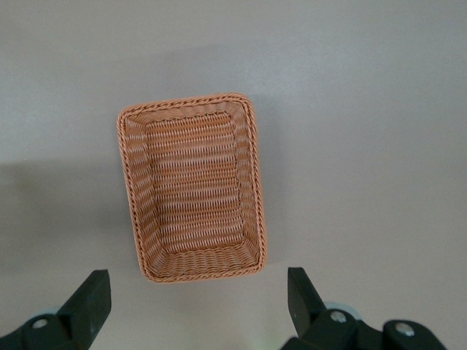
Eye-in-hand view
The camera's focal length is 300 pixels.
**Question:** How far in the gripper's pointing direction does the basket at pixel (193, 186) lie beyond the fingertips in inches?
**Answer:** 17.4 in

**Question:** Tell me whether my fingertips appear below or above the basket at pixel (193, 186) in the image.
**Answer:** Below

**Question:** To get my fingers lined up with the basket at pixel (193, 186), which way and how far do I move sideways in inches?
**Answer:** Left by 1.4 in

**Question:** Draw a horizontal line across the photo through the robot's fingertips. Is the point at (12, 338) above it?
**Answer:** No

